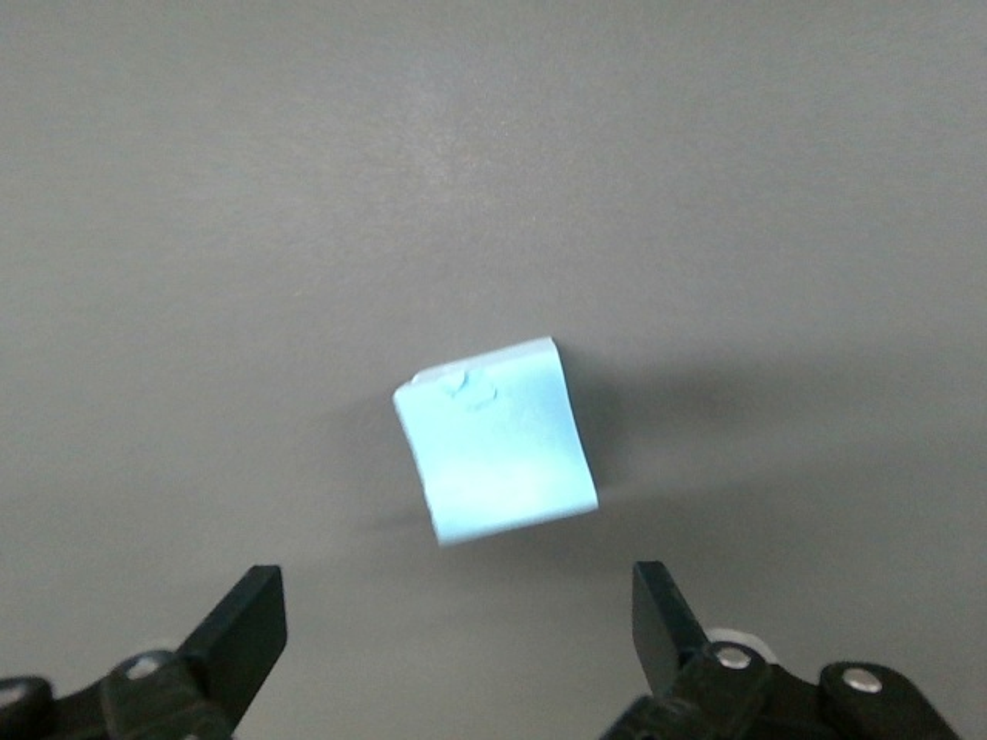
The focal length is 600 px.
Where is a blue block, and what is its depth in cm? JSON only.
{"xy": [497, 438], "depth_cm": 21.5}
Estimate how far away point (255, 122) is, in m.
0.26
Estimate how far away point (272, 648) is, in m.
0.14
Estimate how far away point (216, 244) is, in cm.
26.5
